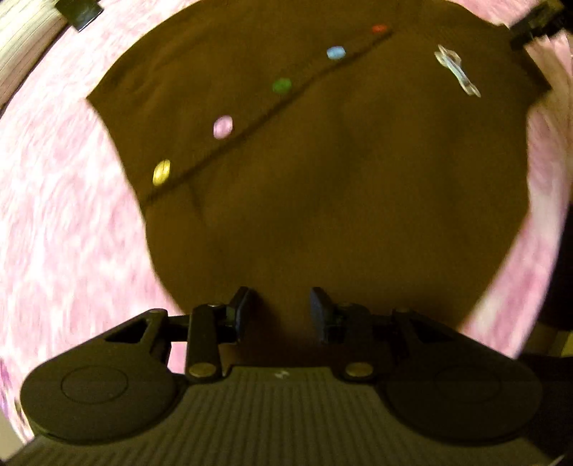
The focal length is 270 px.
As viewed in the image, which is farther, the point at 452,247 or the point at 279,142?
the point at 279,142

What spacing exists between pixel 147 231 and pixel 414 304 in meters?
0.20

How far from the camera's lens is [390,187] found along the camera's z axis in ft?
0.55

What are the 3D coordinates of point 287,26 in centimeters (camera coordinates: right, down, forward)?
(0.8, -21.0, 22.1)

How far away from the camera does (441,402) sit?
4.3 cm

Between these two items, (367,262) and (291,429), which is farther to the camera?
(367,262)

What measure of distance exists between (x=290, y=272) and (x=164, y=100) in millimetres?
195

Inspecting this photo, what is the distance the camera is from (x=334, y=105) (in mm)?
187

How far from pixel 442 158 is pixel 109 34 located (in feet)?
1.60

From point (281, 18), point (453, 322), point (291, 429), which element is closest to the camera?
point (291, 429)

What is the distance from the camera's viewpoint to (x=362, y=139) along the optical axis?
178mm

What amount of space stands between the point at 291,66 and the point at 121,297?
244 mm

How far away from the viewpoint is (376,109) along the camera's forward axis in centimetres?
18.0

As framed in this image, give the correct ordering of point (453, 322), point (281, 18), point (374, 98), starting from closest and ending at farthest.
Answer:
1. point (453, 322)
2. point (374, 98)
3. point (281, 18)

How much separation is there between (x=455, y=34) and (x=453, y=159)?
183 mm

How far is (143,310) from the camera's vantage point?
0.18 m

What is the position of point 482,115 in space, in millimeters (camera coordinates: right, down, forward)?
(174, -97, 166)

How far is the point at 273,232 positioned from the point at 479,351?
0.454 ft

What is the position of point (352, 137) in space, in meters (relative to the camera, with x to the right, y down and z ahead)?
(0.052, -0.065, 0.180)

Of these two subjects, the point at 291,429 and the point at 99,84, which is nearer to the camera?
the point at 291,429

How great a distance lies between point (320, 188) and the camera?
0.17 meters

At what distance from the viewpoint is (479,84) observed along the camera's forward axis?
0.17 m

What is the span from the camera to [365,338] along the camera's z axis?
0.251ft
